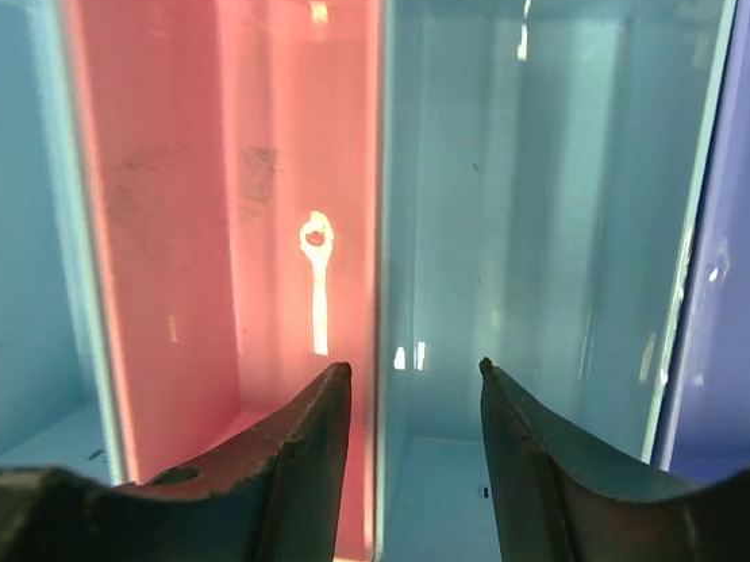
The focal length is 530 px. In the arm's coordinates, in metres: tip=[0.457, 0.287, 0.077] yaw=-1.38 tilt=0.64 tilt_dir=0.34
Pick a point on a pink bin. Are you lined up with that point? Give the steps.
Pink bin: at (229, 91)
Where the gripper would land, going straight down: (431, 322)
Gap right in the image ~ -0.070 m
Gap up in the image ~ 0.087 m
Image right, in the arm's axes = (cos(yaw), sin(yaw)) = (cos(-1.38), sin(-1.38)) = (0.190, -0.982)
Image up, in the arm's axes = (-sin(yaw), cos(yaw)) = (0.982, 0.190)
Move = gap right * image right + gap up * image up = -0.070 * (0.190, -0.982) + 0.087 * (0.982, 0.190) = (0.072, 0.085) m
New position = tip + move = (0.457, 0.287) + (0.072, 0.085) = (0.529, 0.372) m
Distance to move = sqrt(0.072**2 + 0.085**2) = 0.111 m
Lined up (within 0.02 m)? 0.111 >= 0.02, so no
